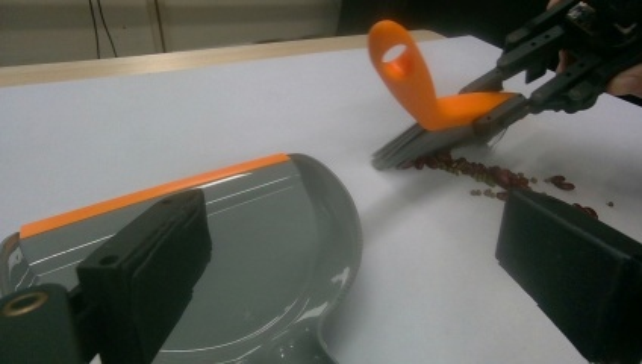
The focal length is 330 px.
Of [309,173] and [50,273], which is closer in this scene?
[50,273]

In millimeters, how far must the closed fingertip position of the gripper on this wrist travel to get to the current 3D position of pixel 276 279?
97

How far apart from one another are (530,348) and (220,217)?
19.8cm

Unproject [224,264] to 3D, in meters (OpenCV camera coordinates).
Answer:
(-0.056, 0.048, 0.191)

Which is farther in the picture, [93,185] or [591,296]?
[93,185]

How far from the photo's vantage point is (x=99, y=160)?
243mm

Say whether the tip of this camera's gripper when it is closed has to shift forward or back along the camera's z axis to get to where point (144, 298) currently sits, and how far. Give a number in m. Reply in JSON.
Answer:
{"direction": "back", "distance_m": 0.051}

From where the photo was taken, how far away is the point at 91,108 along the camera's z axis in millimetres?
289

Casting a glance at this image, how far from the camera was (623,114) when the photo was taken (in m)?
0.459

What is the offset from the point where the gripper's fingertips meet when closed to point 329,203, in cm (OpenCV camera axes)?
(-0.4, 0.8, 11.8)

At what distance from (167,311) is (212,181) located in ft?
0.576

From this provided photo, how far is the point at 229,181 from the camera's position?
0.239 metres

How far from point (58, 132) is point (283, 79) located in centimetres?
22.4

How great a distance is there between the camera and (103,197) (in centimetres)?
21.7

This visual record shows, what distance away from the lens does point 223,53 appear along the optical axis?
18.19 inches

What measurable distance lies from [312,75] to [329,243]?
259 mm

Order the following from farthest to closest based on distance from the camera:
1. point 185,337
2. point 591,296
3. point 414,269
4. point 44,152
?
point 44,152, point 414,269, point 185,337, point 591,296

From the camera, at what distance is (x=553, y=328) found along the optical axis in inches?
7.60

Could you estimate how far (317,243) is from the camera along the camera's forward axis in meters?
0.214

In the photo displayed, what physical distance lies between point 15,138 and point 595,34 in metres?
0.427

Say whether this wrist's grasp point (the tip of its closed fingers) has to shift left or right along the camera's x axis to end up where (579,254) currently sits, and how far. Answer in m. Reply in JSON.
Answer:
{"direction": "right", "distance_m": 0.044}

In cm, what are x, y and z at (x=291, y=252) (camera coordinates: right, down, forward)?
(-1.9, 4.4, 20.6)

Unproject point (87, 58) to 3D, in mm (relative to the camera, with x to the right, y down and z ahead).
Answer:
(-813, -429, 1130)

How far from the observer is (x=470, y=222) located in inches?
9.88

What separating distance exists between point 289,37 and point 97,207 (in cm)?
157.5

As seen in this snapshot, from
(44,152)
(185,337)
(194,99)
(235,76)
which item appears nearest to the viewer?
(185,337)

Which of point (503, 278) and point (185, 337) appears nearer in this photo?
point (185, 337)
